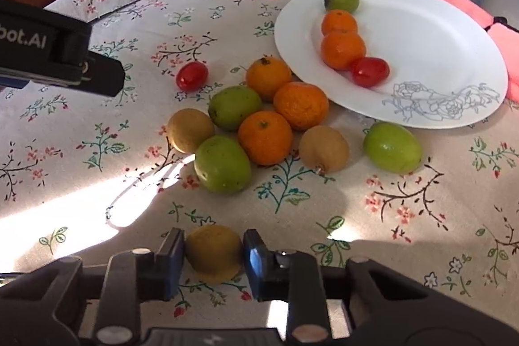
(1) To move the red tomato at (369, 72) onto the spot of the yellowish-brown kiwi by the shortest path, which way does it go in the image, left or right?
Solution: left
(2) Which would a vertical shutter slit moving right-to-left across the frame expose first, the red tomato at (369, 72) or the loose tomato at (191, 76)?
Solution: the red tomato
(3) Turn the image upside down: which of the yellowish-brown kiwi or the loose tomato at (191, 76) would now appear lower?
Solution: the loose tomato
